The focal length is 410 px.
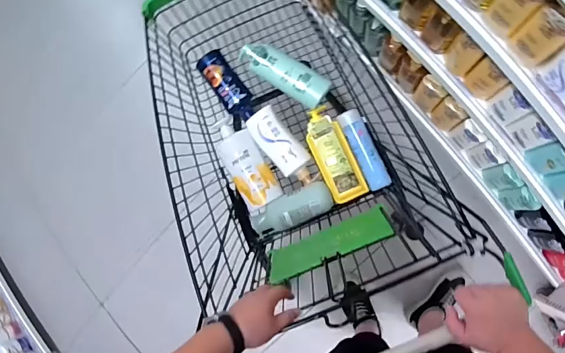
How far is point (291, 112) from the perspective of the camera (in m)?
1.075

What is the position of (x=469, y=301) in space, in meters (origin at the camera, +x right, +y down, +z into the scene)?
(0.250, 0.167, 0.497)

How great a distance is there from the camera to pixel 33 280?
1742mm

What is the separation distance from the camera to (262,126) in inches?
40.90

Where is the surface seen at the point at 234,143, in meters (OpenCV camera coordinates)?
(-0.123, -0.086, 1.053)

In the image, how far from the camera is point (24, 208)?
1.798 m

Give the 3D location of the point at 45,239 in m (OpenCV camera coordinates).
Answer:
(-1.165, 0.247, 1.747)

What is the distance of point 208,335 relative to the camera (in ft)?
1.681

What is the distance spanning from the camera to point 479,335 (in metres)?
0.474

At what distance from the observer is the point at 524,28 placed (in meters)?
0.623

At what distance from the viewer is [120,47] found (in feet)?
5.844

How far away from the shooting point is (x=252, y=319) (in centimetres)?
56.0
